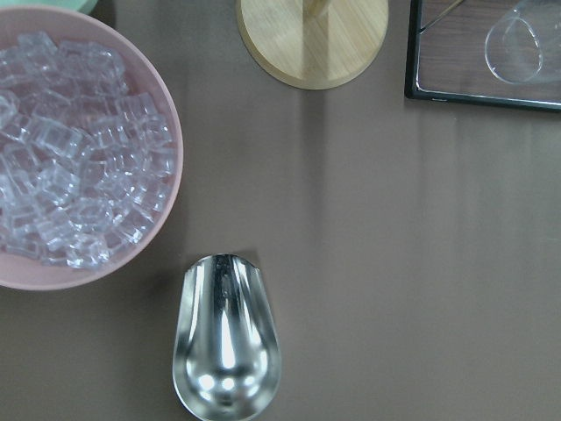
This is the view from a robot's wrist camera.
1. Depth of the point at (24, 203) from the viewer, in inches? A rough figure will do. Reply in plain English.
From where the picture was taken, the point at (24, 203) is about 12 inches away.
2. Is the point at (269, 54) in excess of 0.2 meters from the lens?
yes
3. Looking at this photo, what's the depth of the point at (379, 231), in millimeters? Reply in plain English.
The estimated depth of the point at (379, 231) from the camera is 417 millimeters.
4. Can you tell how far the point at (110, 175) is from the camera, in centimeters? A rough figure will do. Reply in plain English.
The camera sees the point at (110, 175) at a depth of 33 centimeters.
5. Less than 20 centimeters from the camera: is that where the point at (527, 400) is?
no
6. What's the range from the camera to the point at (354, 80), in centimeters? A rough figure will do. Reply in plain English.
Measured from the camera, the point at (354, 80) is 41 centimeters away.
